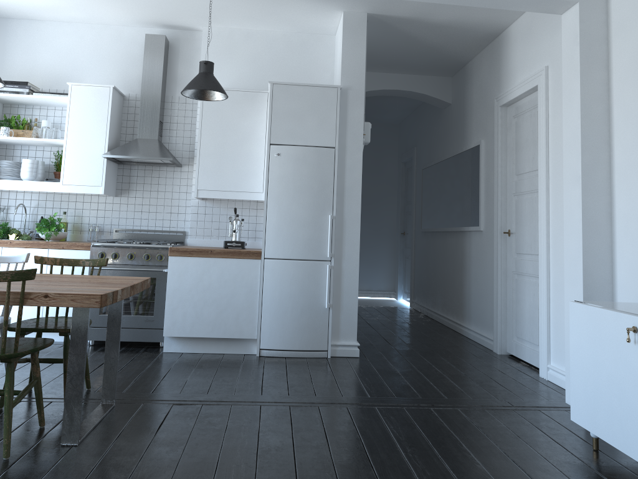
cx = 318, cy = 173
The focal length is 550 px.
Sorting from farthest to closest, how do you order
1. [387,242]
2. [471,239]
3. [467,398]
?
[387,242]
[471,239]
[467,398]

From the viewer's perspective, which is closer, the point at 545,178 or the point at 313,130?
the point at 545,178

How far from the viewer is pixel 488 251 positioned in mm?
5534

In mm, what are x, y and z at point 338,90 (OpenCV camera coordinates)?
(176, -752, 4924)

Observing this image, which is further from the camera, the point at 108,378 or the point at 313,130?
the point at 313,130

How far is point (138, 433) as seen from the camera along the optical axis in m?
2.76

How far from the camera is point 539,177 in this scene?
4461mm

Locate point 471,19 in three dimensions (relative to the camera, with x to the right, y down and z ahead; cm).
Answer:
(143, -145, 514)

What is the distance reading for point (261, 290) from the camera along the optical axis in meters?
4.68

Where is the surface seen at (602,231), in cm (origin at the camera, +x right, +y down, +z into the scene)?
(182, 37, 351)

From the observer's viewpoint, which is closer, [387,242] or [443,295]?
[443,295]

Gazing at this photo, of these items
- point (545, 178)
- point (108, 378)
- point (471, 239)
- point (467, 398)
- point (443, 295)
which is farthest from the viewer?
point (443, 295)

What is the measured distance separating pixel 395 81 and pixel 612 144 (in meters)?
3.63

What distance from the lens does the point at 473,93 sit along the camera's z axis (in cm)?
617

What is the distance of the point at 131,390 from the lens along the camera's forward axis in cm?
351

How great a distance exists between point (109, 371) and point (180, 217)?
7.98ft

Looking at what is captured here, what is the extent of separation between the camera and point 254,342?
4694mm

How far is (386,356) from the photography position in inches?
190

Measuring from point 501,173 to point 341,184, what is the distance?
5.29ft

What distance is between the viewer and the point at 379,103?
28.0 feet

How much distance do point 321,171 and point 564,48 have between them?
213cm

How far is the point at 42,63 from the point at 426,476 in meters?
5.18

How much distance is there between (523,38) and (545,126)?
101 centimetres
